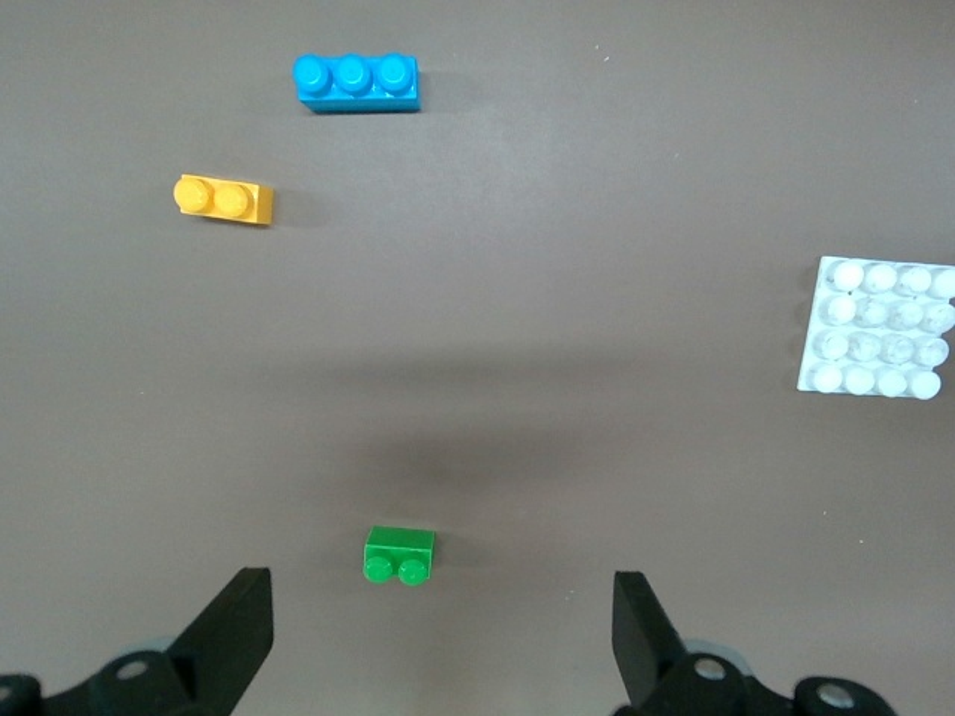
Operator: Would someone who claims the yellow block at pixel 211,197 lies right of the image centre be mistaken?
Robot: Yes
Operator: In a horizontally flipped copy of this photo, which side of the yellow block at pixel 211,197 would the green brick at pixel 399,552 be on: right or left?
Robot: Left
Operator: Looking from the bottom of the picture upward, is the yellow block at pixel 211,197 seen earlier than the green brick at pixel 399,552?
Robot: No
